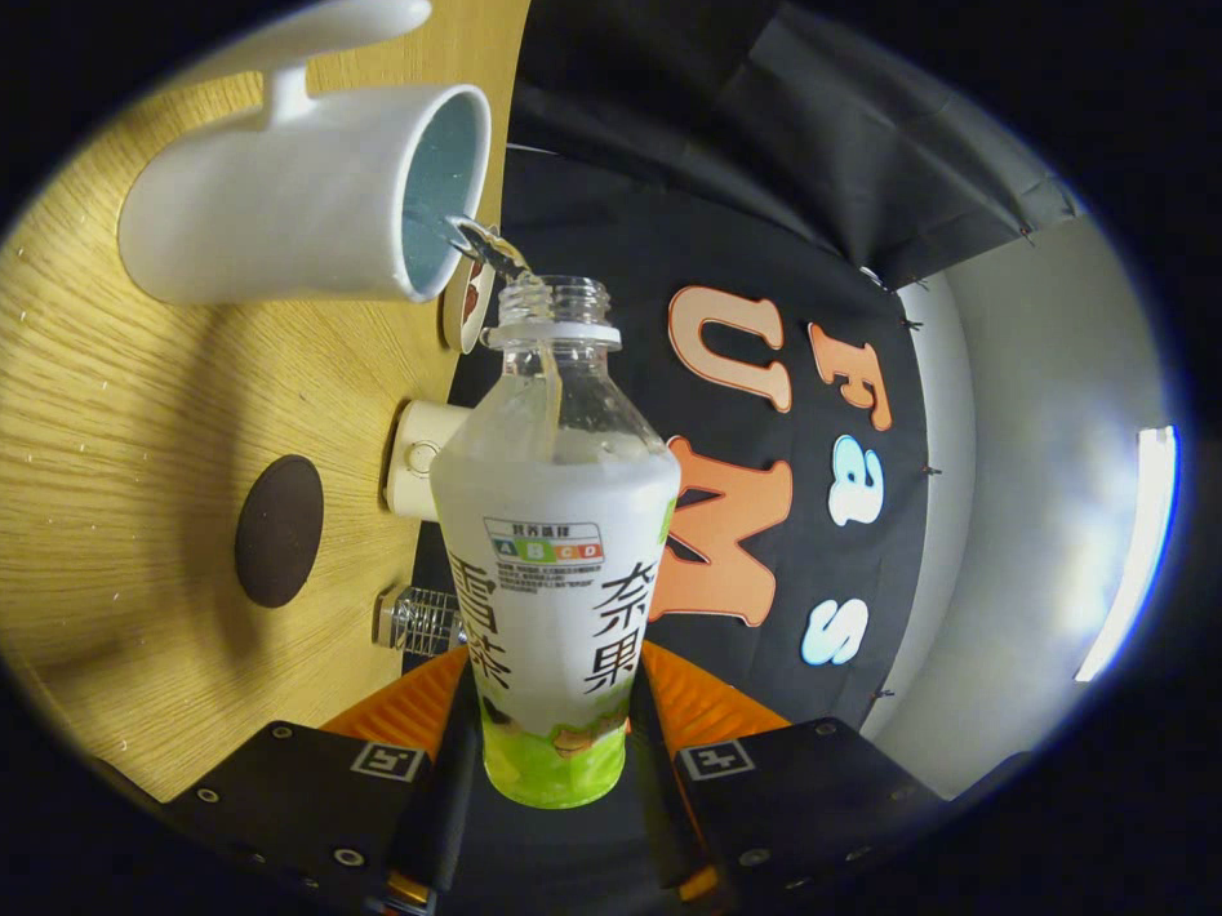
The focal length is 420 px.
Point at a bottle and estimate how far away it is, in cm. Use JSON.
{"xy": [554, 468], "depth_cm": 7.7}
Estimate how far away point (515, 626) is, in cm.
8.9
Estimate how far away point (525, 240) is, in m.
0.61
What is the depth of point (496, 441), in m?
0.08
